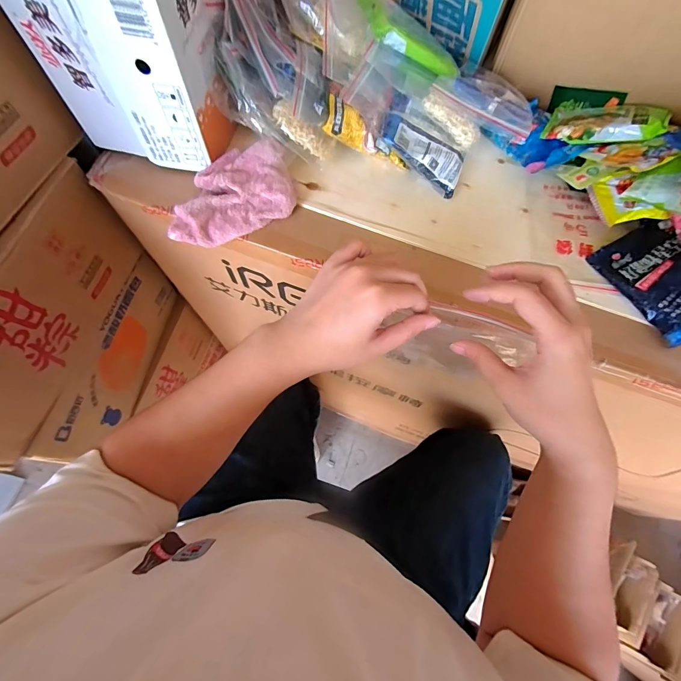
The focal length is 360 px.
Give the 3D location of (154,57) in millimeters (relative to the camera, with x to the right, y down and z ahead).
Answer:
(-189, -287, 366)

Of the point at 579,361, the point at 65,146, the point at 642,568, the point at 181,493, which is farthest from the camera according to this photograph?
the point at 642,568

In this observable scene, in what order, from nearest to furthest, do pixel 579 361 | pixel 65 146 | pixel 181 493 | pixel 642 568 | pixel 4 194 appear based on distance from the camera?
pixel 579 361 → pixel 181 493 → pixel 4 194 → pixel 65 146 → pixel 642 568

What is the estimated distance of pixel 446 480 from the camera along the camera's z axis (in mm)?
607

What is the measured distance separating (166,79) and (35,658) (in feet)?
1.566

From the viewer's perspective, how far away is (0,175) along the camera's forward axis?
0.424m

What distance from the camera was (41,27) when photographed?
14.33 inches

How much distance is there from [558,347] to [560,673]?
0.239m

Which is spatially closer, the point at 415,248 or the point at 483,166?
the point at 415,248

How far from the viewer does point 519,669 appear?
0.258 metres

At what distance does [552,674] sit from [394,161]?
562 mm

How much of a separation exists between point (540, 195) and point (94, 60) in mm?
570

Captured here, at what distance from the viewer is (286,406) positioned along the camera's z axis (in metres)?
0.647

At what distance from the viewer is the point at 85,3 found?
331 millimetres

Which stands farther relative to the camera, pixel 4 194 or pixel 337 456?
pixel 337 456

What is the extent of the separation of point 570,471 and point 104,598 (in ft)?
0.975

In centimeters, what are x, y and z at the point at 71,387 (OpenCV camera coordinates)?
(-44.7, 7.8, 60.0)

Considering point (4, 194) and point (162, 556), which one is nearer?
point (162, 556)

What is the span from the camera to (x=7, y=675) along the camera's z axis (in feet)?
0.488

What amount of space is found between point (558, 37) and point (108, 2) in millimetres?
552

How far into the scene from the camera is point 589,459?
0.248m

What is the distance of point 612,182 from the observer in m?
0.480

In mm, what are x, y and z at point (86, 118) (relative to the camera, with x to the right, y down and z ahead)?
(-324, -284, 461)
